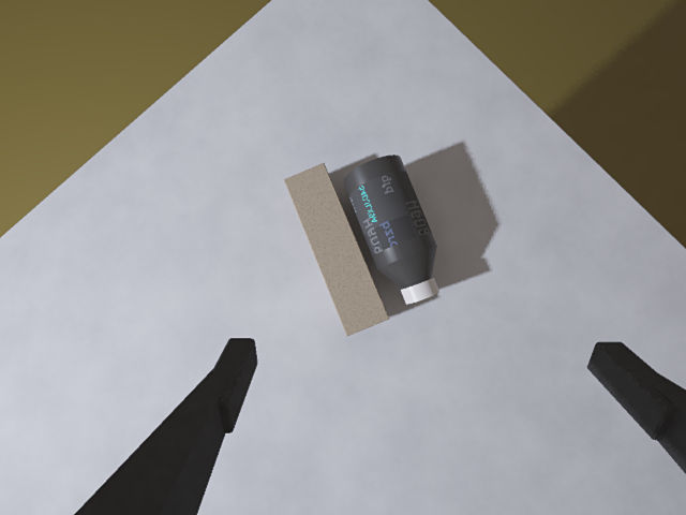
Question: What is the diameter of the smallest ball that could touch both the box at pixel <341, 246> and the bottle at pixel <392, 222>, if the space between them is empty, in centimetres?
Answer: 0.7 cm

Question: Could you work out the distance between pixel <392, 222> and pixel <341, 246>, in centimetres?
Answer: 5.0 cm

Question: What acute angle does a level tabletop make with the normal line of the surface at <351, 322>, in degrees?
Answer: 90°

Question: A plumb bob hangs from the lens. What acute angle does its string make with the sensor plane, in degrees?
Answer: 84°

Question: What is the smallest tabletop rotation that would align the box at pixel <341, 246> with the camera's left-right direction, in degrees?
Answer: 68°

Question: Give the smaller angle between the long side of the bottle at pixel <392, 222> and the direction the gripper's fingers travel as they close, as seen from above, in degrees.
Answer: 69°

